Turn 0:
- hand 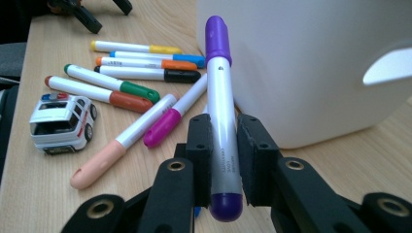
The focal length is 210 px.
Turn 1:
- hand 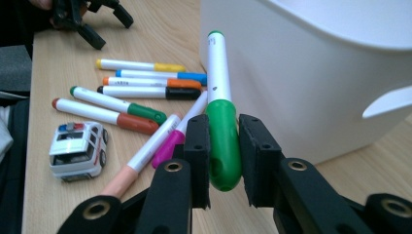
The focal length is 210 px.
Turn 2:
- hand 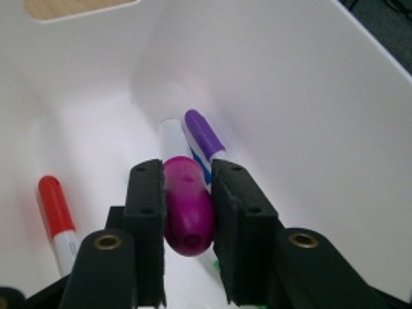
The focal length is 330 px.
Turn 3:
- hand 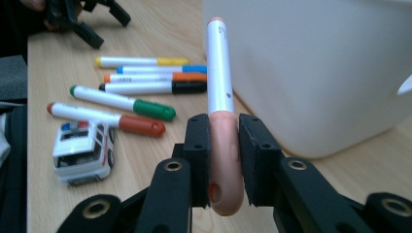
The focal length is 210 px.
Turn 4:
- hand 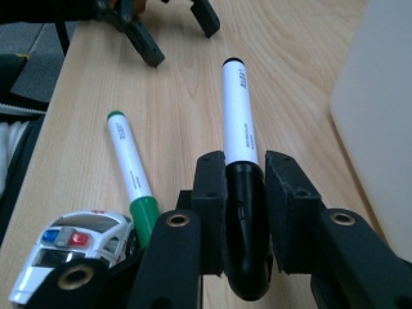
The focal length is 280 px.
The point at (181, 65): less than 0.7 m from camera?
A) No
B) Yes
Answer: B
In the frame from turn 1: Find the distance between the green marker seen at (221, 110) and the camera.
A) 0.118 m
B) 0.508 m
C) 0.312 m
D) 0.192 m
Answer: A
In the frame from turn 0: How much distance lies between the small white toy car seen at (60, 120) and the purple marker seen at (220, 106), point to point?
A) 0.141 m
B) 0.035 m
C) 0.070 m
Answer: A
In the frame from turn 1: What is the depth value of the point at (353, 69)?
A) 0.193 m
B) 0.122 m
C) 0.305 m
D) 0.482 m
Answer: B
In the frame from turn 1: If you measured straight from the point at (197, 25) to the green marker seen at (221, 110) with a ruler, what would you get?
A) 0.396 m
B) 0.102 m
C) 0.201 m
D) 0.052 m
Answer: A
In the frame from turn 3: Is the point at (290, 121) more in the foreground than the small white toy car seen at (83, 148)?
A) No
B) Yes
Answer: A
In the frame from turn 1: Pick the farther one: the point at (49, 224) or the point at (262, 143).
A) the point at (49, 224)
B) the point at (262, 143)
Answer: A
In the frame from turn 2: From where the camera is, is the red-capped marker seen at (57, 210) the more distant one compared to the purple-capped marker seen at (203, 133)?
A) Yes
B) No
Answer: B
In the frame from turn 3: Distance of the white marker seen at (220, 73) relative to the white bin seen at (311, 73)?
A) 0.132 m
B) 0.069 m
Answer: B
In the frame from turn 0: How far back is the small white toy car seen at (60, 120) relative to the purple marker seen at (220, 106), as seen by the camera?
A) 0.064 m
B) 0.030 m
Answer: A
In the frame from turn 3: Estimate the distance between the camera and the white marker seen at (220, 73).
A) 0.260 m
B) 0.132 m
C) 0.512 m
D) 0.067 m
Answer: B
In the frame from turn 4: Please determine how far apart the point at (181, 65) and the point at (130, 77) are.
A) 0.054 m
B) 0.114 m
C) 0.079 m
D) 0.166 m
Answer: A
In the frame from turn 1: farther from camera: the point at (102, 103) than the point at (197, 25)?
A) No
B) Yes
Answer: A
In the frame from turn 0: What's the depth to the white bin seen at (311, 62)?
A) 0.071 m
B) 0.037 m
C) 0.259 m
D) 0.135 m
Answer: D
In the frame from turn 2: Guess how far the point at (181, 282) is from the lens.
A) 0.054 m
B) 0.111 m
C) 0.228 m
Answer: C
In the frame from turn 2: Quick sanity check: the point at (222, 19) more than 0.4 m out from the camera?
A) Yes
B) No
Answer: B
